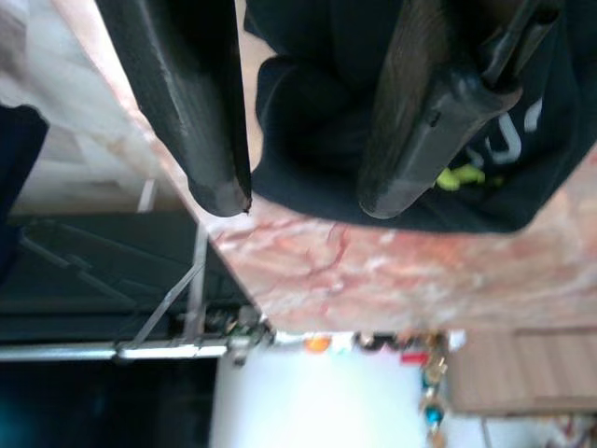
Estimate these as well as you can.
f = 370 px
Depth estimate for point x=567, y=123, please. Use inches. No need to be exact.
8 inches.
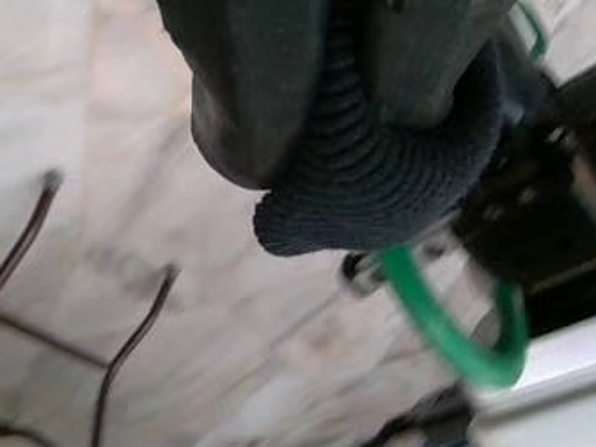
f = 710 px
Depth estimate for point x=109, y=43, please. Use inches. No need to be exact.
37 inches.
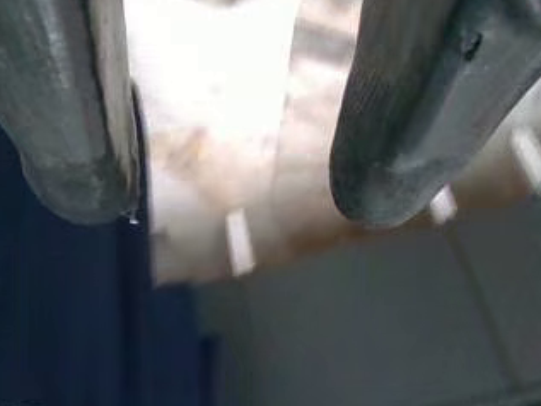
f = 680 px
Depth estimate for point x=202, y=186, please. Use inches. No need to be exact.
50 inches.
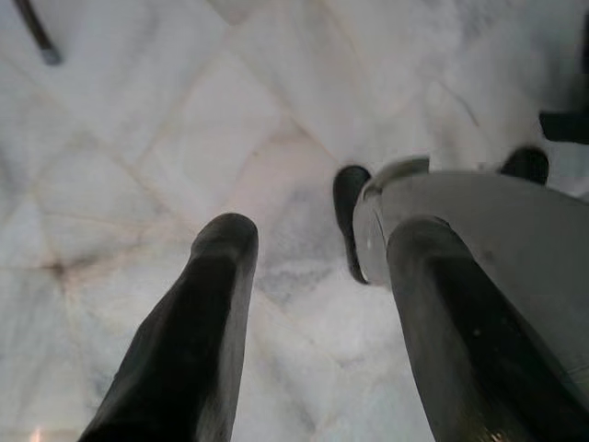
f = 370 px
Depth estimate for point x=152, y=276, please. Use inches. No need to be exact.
24 inches.
